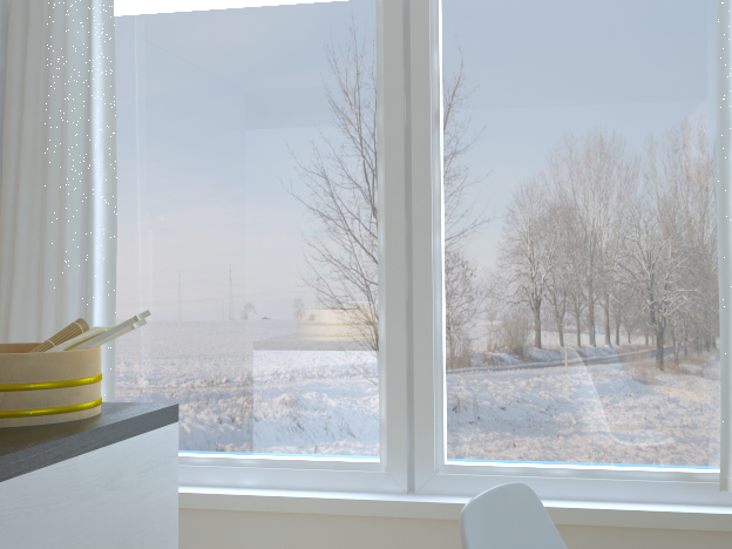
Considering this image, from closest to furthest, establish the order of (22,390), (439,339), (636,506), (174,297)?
1. (22,390)
2. (636,506)
3. (439,339)
4. (174,297)

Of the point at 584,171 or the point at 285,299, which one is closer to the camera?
the point at 584,171

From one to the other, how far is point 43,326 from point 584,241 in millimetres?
1768

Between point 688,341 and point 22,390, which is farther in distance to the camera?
point 688,341

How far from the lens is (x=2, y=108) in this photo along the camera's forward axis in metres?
3.53

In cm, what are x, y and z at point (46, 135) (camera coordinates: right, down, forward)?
(-107, -46, 345)

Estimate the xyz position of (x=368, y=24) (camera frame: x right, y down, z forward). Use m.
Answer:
(0.01, -0.83, 3.39)

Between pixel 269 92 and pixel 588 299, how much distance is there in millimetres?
1252

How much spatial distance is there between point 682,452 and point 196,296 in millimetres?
1636

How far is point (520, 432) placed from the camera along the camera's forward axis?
3.28 m

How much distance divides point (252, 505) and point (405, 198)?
1.08m

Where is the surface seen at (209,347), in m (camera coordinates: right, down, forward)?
(-0.53, 0.24, 3.51)

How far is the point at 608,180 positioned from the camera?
3.22 m

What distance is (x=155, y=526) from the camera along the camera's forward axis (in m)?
2.22

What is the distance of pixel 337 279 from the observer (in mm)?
3415

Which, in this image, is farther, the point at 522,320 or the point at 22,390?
the point at 522,320

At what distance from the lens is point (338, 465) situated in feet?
11.1

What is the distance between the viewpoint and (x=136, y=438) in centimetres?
213

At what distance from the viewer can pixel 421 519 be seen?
3258mm

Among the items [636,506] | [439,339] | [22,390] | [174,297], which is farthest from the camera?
[174,297]

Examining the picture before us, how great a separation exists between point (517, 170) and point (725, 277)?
2.32 feet

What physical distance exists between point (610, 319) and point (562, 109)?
0.67 metres

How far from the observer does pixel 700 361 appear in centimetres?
316
